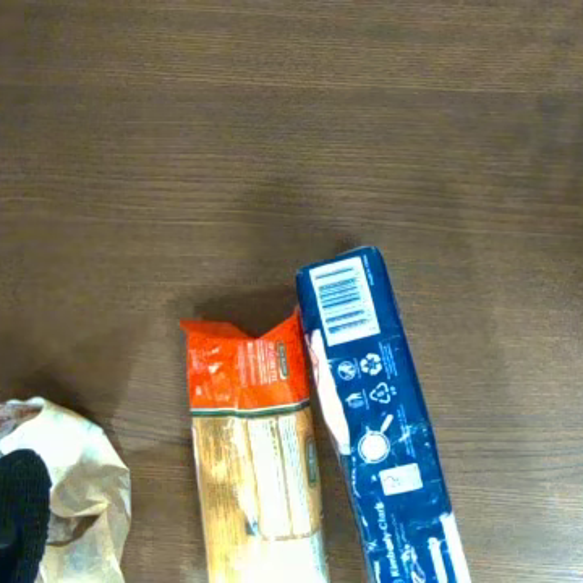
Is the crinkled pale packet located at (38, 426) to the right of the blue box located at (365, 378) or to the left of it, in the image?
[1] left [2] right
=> 1
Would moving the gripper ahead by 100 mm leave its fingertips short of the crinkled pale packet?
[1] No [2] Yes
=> 2
